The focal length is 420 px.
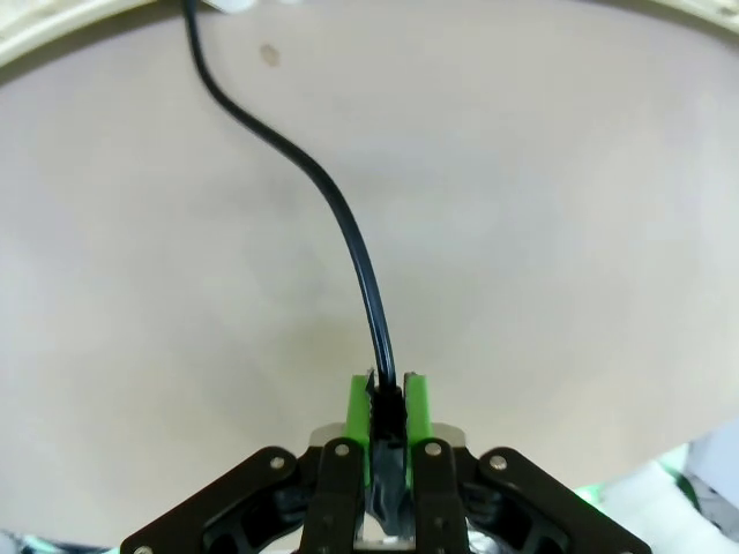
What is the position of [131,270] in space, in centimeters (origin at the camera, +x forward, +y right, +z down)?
(23.8, -15.3, -1.1)

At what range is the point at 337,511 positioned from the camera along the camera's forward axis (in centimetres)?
8.0

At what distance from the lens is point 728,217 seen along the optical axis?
27.8 centimetres

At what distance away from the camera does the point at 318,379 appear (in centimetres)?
26.4

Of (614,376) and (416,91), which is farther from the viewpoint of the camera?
(614,376)

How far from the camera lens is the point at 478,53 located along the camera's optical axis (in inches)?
9.20

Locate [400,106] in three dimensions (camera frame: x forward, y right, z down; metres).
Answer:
(0.237, 0.018, -0.109)

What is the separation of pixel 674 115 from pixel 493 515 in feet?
1.10

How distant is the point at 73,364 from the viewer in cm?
24.4

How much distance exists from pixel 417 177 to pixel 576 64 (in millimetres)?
148

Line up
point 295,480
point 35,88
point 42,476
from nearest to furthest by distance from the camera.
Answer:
point 295,480 → point 35,88 → point 42,476

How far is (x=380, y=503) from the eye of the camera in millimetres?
136

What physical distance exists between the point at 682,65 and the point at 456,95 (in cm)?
22.3

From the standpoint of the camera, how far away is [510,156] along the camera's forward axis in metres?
0.25

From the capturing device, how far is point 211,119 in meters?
0.23

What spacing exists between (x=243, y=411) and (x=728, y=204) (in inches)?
17.35

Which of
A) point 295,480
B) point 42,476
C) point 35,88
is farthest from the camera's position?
point 42,476

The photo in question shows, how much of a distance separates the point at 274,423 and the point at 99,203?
18.6 centimetres

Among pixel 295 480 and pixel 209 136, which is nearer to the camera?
pixel 295 480

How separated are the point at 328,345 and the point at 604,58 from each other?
28.6cm

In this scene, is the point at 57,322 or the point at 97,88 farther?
the point at 57,322

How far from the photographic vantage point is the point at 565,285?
0.27 metres

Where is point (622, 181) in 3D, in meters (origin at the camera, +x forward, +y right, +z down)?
(0.260, 0.184, -0.077)
